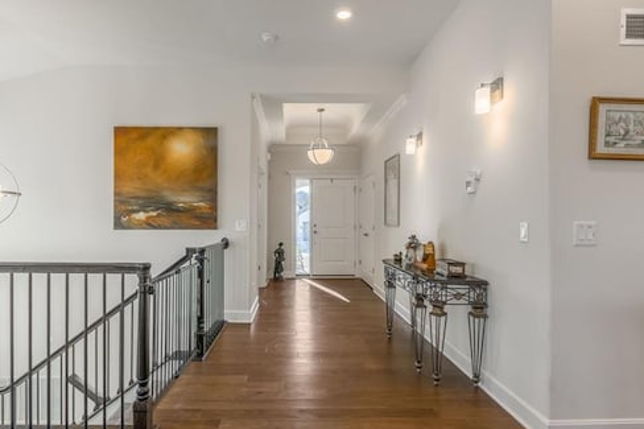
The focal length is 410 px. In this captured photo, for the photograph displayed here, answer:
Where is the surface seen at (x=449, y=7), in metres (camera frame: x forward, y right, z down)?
(3.45, 1.04, -1.70)

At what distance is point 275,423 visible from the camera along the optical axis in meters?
2.38

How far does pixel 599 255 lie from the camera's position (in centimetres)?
227

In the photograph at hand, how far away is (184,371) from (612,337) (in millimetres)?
2808

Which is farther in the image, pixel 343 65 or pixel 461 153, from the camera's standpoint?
pixel 343 65

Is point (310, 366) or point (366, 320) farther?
point (366, 320)

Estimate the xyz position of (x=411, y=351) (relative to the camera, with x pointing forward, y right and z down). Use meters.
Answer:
(3.72, 0.79, 1.22)

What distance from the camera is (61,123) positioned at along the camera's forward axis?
4549 mm

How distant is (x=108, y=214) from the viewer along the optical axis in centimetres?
457

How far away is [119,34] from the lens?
3818 millimetres

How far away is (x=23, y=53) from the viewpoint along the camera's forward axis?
407 centimetres

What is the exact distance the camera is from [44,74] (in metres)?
4.53

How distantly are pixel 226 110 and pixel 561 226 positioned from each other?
11.9 feet

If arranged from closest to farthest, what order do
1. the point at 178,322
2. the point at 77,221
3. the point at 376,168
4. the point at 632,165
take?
the point at 632,165
the point at 178,322
the point at 77,221
the point at 376,168

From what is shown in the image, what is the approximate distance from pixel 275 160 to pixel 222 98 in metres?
3.53

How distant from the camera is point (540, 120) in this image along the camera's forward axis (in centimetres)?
232

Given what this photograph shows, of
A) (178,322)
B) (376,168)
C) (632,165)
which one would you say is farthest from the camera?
(376,168)

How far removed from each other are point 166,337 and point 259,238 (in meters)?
3.22

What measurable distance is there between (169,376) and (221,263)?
1.56 m

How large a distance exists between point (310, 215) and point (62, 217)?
463 centimetres

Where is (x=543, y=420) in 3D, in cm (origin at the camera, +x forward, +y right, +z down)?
(228, 118, 110)

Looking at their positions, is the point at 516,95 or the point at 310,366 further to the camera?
the point at 310,366

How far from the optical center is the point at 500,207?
2.75 metres
